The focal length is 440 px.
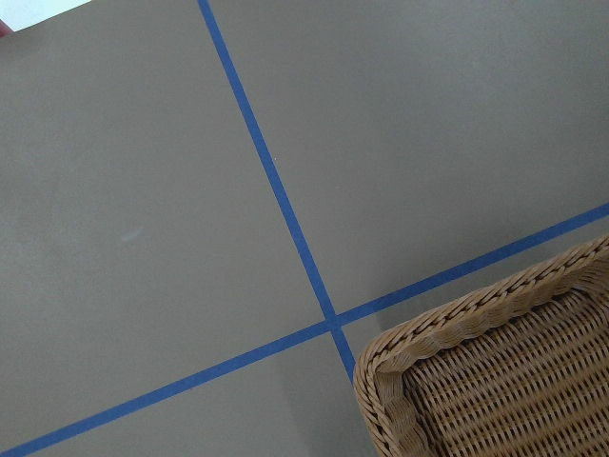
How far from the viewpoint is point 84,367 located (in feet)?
1.276

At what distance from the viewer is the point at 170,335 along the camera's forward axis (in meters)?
0.389

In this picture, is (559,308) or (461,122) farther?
(461,122)

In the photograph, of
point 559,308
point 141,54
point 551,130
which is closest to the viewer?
point 559,308

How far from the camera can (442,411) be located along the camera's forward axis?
344 millimetres

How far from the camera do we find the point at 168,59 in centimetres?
44.7

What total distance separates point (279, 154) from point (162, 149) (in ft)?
0.375

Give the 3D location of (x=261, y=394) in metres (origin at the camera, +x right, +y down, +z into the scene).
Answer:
(-0.037, 0.139, 0.373)

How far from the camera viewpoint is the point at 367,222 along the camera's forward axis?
0.397 metres

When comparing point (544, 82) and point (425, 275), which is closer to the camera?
point (425, 275)

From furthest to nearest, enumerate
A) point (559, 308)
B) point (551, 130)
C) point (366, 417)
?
point (551, 130) > point (559, 308) > point (366, 417)

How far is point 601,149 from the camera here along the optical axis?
0.395m

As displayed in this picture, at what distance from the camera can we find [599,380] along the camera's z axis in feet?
1.115

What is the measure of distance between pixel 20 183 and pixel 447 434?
0.448 meters

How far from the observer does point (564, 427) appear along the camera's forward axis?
1.094ft

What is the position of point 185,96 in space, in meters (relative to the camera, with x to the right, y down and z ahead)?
(-0.118, -0.132, 0.437)

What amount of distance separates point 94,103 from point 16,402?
288 millimetres

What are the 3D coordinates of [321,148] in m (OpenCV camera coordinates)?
(0.016, -0.077, 0.415)

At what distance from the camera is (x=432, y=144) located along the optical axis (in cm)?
40.8

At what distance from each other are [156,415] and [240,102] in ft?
0.968

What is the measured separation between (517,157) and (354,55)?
181 millimetres

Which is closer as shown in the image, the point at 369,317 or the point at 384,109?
the point at 369,317

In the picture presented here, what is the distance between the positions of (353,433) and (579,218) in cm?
26.7
